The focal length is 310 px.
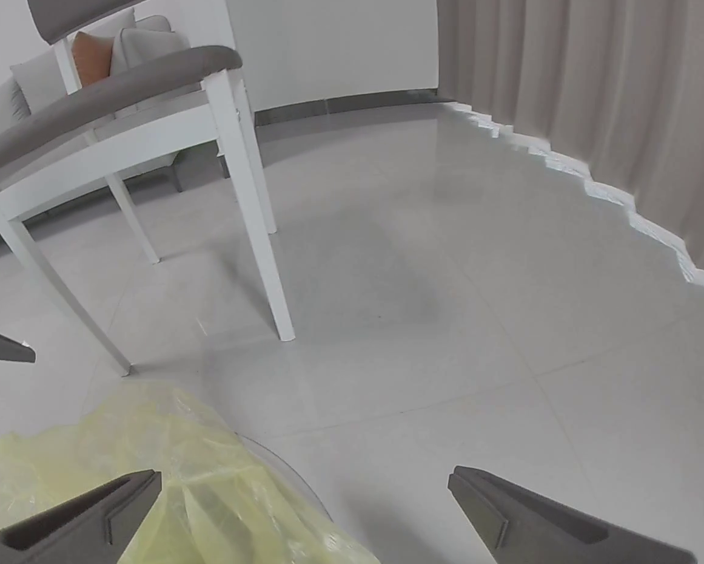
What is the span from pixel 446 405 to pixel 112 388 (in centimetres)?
61.4

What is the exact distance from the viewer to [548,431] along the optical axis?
39.6 centimetres

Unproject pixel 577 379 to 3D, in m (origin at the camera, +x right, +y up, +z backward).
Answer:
(0.378, -0.148, -0.454)

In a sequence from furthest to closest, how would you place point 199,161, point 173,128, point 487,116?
point 487,116 → point 199,161 → point 173,128

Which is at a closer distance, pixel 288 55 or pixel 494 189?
pixel 494 189

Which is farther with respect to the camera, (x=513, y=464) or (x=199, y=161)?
(x=199, y=161)

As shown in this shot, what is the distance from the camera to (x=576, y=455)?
0.363m

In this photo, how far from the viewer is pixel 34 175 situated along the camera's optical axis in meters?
0.248

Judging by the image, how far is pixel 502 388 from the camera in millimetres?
454

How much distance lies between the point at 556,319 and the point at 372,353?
1.188 ft

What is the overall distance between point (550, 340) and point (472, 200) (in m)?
0.500

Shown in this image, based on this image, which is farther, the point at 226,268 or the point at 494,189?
the point at 494,189

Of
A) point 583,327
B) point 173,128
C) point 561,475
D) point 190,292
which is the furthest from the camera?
point 190,292

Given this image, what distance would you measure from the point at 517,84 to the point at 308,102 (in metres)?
1.087

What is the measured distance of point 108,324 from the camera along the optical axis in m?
0.592

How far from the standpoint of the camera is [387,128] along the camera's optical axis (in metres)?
1.467

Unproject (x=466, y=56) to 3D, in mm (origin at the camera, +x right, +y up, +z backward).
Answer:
(635, 1189, -1472)

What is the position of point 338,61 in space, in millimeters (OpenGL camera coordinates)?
(-38, 1222, -1578)

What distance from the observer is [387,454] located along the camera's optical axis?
389mm

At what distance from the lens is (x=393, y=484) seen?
35.8 cm

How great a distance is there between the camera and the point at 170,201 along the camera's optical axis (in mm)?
1059

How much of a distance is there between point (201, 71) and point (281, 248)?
0.523 m

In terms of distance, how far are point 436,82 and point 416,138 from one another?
763mm
